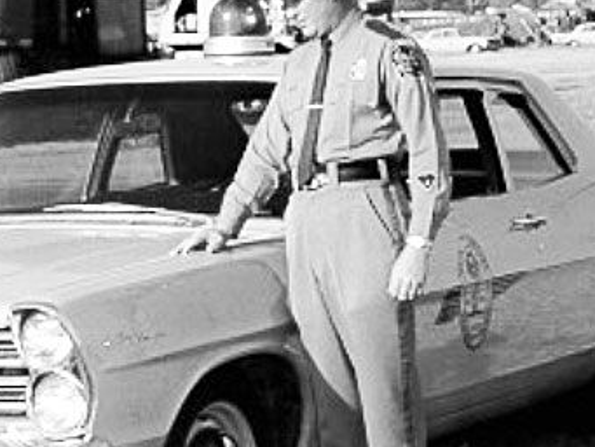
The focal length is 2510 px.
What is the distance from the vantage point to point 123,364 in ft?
20.8

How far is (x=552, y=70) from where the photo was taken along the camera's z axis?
59430 millimetres

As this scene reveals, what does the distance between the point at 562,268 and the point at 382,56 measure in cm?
181

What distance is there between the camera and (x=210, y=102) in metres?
7.88

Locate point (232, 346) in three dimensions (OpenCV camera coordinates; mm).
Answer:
(-173, 331, 6752)

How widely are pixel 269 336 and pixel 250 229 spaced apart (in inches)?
22.2

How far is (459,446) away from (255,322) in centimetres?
231

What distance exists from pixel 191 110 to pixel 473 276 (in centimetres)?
102

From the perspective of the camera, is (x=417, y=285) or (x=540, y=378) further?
(x=540, y=378)

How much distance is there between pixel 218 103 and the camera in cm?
786

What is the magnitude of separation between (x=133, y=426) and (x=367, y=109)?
1.17m

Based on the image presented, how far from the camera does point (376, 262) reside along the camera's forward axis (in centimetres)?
686

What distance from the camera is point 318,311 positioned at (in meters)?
6.92

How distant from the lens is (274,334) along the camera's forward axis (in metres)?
6.96

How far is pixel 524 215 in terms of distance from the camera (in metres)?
8.30

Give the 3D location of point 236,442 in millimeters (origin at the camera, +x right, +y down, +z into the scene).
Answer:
(-167, 599, 6866)

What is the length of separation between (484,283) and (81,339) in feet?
6.64

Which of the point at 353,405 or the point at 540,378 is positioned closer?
the point at 353,405

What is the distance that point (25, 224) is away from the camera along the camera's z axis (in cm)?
772

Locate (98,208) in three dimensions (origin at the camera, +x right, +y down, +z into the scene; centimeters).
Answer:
(-61, -5, 771)
